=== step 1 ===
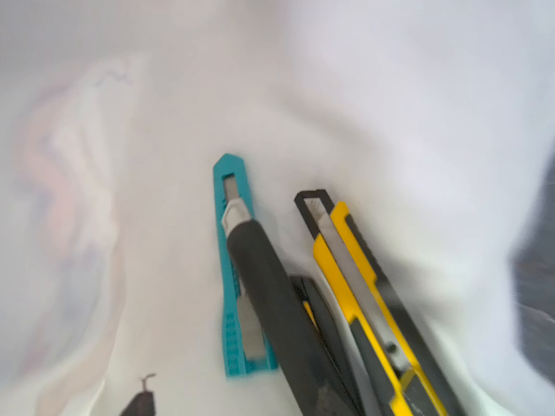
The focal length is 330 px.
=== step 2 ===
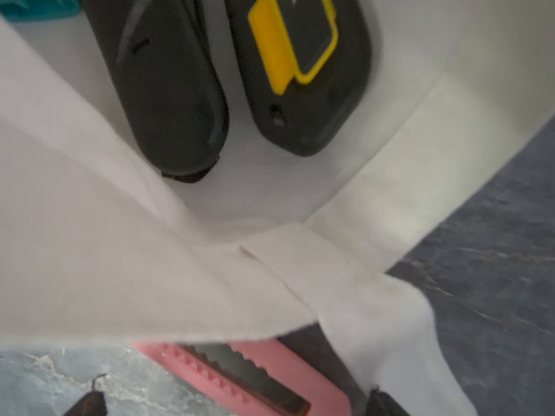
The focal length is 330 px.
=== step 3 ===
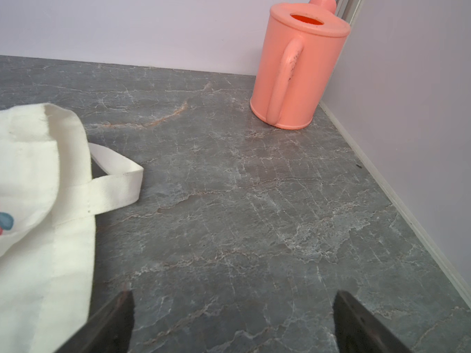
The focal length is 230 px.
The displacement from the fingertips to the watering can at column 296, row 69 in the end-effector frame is 75 millimetres to the right, 69 millimetres up and 232 millimetres forward.
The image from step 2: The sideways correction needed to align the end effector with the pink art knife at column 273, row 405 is 14 millimetres to the right.
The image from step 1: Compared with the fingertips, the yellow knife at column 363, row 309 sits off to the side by 67 millimetres to the right.
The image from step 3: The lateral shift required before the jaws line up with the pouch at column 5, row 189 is 150 millimetres to the left.
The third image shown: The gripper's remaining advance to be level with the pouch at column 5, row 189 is 70 millimetres.
